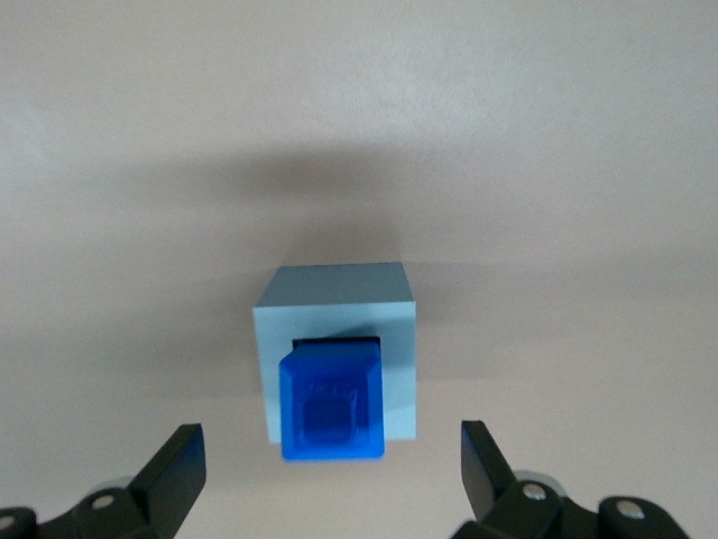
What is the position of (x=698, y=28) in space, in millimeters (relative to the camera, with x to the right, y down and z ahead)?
(213, -154, 273)

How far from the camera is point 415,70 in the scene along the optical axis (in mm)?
278

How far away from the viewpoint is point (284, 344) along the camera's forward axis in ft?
0.809

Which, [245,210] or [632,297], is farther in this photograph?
[632,297]

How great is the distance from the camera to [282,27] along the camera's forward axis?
0.270 metres

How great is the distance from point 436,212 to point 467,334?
0.320 feet

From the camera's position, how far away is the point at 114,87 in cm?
27.9

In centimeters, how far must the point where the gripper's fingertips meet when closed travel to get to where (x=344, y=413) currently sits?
3.8

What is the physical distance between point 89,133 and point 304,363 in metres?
0.226

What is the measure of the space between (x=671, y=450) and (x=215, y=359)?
0.390m

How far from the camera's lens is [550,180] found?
0.300 metres

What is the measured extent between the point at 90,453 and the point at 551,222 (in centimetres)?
41.4

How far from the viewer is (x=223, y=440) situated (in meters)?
0.359

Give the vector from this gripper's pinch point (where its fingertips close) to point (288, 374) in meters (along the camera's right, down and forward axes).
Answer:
(-0.024, -0.007, 0.038)

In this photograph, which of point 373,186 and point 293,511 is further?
point 293,511

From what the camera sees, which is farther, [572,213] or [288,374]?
[572,213]

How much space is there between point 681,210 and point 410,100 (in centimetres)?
21.0

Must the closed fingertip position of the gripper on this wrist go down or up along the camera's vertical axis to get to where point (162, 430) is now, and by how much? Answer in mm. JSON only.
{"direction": "down", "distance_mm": 80}

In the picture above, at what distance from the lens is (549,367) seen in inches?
13.46

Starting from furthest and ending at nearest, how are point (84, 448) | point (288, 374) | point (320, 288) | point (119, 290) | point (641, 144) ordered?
point (84, 448)
point (119, 290)
point (641, 144)
point (320, 288)
point (288, 374)

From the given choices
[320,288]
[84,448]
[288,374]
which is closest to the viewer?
[288,374]

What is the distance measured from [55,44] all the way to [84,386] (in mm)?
249

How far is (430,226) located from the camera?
12.13 inches

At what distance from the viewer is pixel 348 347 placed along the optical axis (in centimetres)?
22.6

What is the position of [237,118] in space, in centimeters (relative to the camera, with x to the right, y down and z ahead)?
(-8.4, -10.1, 28.6)

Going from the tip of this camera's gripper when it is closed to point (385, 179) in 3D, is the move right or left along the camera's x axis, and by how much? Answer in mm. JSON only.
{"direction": "right", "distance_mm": 24}

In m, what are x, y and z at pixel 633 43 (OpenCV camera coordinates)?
(0.173, -0.146, 0.275)
